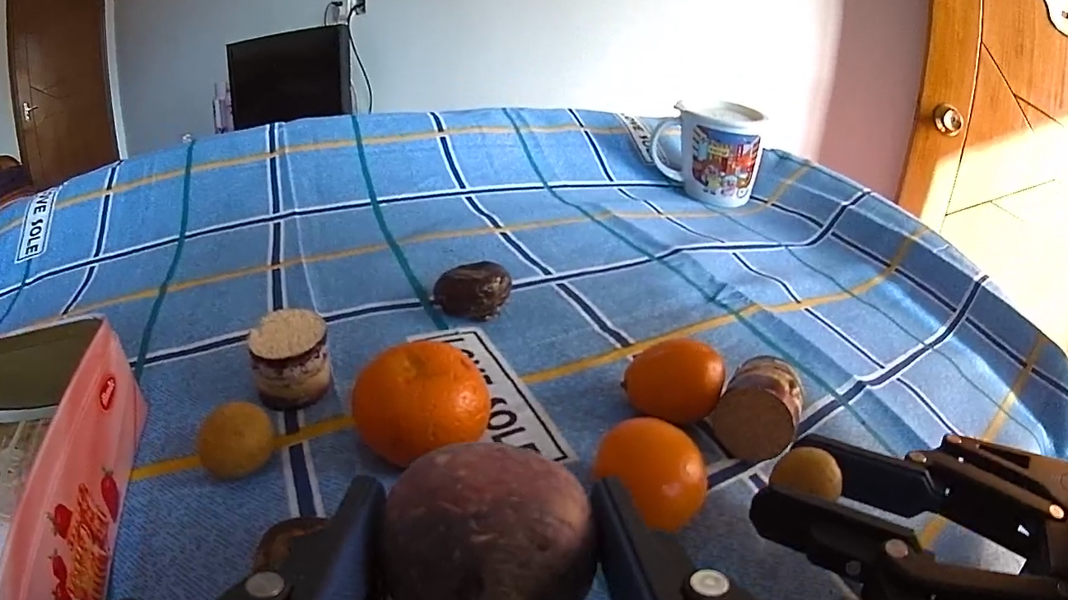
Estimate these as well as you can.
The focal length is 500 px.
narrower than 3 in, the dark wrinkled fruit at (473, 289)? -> yes
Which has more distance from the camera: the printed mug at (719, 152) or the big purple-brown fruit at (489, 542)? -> the printed mug
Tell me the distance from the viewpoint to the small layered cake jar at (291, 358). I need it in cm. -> 18.1 cm
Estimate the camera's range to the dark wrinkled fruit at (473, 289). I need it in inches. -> 9.5 in
